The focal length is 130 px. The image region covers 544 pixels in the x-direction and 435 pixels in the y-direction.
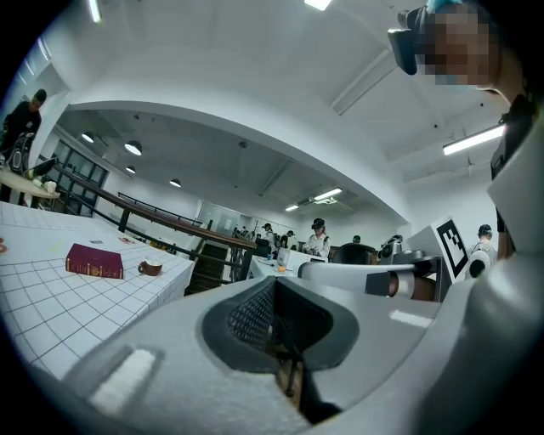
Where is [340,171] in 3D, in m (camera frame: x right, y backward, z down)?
(0.889, -1.544, -0.580)

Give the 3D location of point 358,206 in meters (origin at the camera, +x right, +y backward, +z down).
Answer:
(3.082, -4.166, -0.319)

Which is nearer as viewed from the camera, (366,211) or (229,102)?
(229,102)

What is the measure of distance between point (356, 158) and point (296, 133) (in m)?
1.103

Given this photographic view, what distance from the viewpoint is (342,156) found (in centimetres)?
163.1

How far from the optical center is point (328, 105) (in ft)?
5.622

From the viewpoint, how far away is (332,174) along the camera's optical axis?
163.6 cm

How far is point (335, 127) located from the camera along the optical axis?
170.7 cm

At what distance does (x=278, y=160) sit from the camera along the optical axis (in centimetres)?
370.1

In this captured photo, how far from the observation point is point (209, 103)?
110.6 cm

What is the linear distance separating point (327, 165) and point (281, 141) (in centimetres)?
64.5

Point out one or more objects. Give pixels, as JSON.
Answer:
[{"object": "cup", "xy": [151, 267]}]

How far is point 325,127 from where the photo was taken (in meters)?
1.635

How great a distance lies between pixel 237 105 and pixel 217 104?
24.0 cm

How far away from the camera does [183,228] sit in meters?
0.965

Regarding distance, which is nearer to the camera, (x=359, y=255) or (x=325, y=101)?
(x=359, y=255)

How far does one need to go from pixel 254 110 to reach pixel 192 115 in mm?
735

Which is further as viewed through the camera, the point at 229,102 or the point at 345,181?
the point at 345,181
